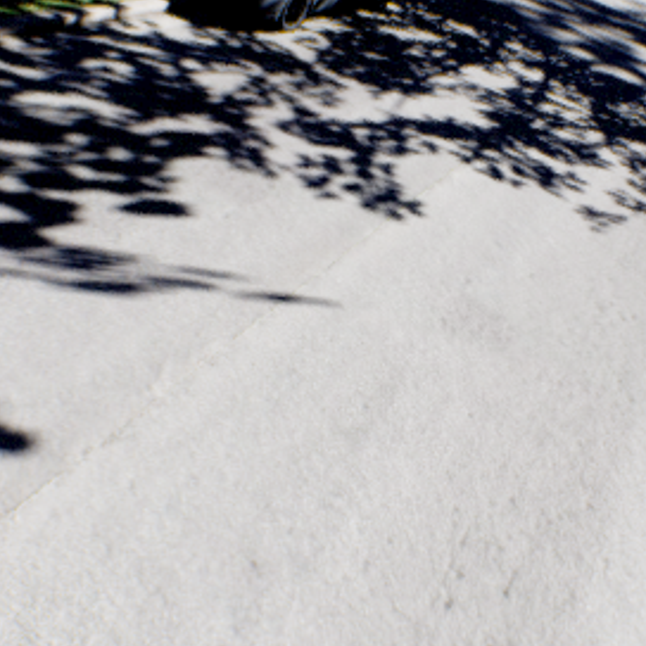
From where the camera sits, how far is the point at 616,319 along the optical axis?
25.2 ft

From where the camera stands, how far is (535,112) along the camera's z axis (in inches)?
465

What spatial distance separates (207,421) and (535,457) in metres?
2.49

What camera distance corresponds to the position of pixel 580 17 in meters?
18.4

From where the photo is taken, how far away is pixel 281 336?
606 cm

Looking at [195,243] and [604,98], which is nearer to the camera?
[195,243]

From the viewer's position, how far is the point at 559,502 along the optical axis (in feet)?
18.1

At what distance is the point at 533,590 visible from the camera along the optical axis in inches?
192

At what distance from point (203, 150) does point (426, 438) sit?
12.9 feet

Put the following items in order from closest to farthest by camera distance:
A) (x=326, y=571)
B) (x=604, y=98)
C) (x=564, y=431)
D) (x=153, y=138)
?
(x=326, y=571)
(x=564, y=431)
(x=153, y=138)
(x=604, y=98)

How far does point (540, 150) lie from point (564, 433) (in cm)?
582

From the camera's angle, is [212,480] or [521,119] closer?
[212,480]

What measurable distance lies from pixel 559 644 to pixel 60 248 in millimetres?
4522

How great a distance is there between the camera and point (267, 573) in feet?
14.8

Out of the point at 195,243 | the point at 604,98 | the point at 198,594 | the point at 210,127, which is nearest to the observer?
the point at 198,594

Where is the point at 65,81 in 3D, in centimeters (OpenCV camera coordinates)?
(-252, -247, 811)

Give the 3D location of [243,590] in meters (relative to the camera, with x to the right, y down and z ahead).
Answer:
(-0.39, 1.45, 4.40)

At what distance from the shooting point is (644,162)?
1168 cm

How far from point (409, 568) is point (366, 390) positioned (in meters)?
1.50

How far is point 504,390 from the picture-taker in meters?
6.30

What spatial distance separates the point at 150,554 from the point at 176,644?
0.53 metres

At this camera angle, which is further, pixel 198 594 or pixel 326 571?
pixel 326 571

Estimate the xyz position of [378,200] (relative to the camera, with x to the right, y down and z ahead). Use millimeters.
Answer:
(649, -1333, 8117)
